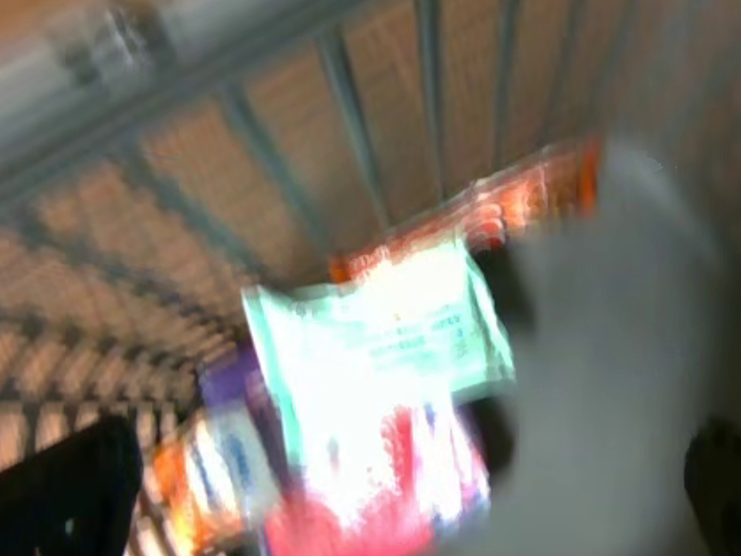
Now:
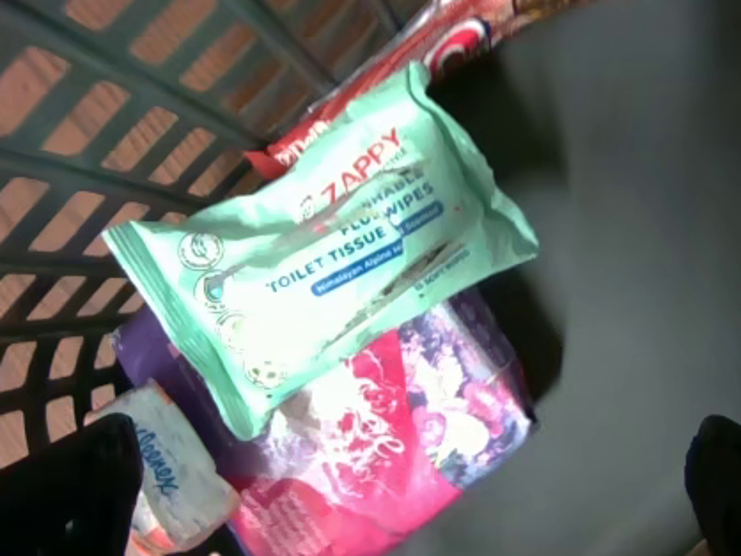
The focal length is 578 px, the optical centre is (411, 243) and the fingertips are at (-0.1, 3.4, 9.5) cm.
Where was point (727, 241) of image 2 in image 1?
[639, 396]
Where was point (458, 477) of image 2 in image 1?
[435, 522]
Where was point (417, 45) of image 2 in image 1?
[455, 220]
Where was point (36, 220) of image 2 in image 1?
[191, 270]
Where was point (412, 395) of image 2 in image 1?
[414, 457]
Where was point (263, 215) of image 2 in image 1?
[345, 313]
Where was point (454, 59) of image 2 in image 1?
[481, 240]
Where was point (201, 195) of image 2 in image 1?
[288, 279]
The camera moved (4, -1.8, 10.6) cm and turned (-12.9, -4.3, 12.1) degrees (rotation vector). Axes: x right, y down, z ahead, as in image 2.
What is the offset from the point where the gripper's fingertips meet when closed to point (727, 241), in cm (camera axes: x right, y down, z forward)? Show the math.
Match in image 1: (639, 396)
Lens distortion: small
With the camera's turn undone = (639, 396) rotated by (12.9, 4.3, -12.1) degrees = (698, 211)
Shift in y = 211 - 241 = -30 px
Pixels from centre = 211 - 243 = -32 px
Depth = (focal length * move down - pixels from centre * move ahead) / shift = (578 * (-1.8) - (-32) * 10.6) / (-30) = (-1040.4 - (-339.2)) / (-30) = -701.2 / (-30) = 23.4 cm
Right of the camera = (x - centre x) * depth / focal length = (727 - 411) * 23.4 / 578 = 12.8 cm
Down from the camera = (y - centre y) * depth / focal length = (241 - 243) * 23.4 / 578 = -0.1 cm
From the fingertips = (right, down, depth) - fingertips = (12.8, -0.1, 23.4) - (-0.1, 3.4, 9.5) = (12.9, -3.5, 13.9) cm
Is that point where the fingertips would close? no
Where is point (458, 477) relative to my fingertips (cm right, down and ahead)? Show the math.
Match in image 1: (435, 522)
Lens distortion: small
With the camera's turn undone = (435, 522) rotated by (12.9, 4.3, -12.1) degrees = (516, 363)
Shift in y = 363 - 477 = -114 px
Pixels from centre = 363 - 243 = 120 px
Depth = (focal length * move down - pixels from centre * move ahead) / shift = (578 * (-1.8) - 120 * 10.6) / (-114) = (-1040.4 - 1272) / (-114) = -2312.4 / (-114) = 20.3 cm
Right of the camera = (x - centre x) * depth / focal length = (458 - 411) * 20.3 / 578 = 1.7 cm
Down from the camera = (y - centre y) * depth / focal length = (477 - 243) * 20.3 / 578 = 8.2 cm
From the fingertips = (right, down, depth) - fingertips = (1.7, 8.2, 20.3) - (-0.1, 3.4, 9.5) = (1.8, 4.8, 10.8) cm
Is that point where the fingertips would close? no
